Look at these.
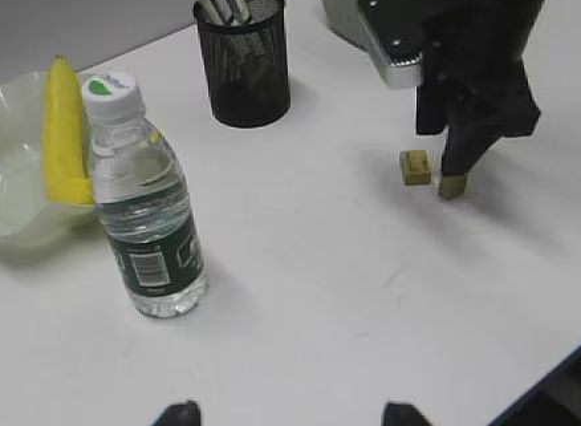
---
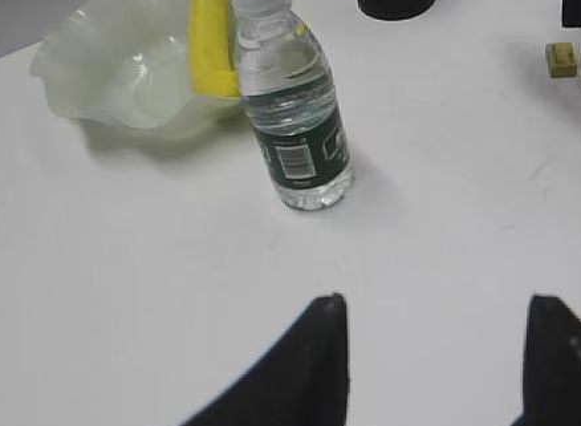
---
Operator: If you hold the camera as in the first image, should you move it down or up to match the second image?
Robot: Down
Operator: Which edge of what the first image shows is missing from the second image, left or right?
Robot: Right
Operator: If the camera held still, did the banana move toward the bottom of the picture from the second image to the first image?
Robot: Yes
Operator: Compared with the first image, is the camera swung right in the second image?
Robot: No
